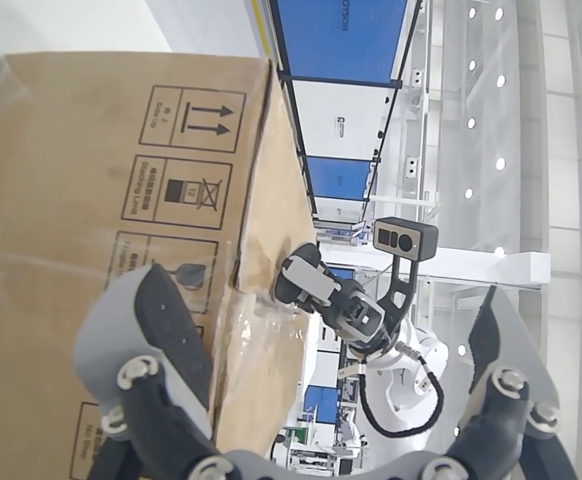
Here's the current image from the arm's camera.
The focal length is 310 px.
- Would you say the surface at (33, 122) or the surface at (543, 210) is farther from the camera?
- the surface at (543, 210)
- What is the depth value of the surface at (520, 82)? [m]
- around 5.40 m
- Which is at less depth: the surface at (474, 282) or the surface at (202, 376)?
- the surface at (202, 376)
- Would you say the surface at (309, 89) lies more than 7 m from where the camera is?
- no
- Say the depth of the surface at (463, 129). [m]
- around 6.55 m
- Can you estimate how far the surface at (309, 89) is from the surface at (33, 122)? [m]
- around 3.17 m
